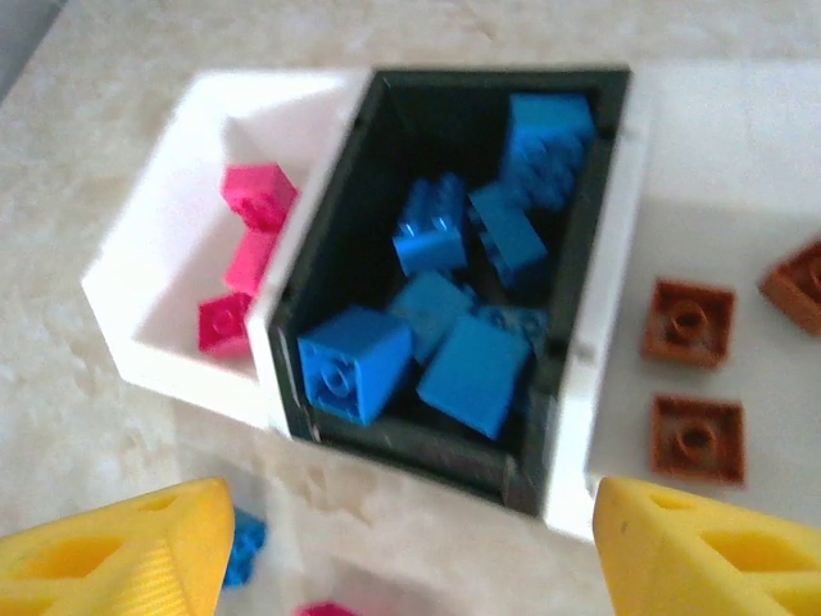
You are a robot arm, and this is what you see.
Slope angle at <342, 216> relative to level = 82 deg
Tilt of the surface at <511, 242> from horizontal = 2 deg
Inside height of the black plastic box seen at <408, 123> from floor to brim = 68 mm
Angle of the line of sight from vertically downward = 29 deg
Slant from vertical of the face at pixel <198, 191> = 1 deg
